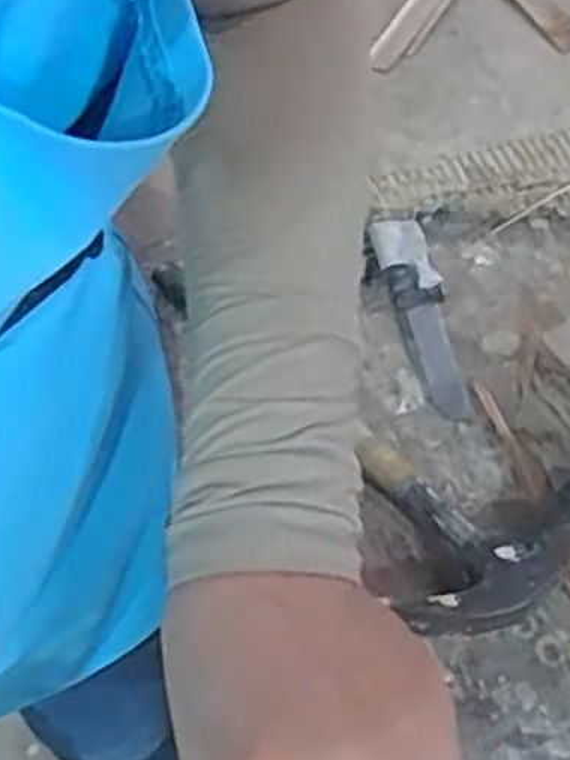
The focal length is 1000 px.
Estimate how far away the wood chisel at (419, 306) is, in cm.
47.5
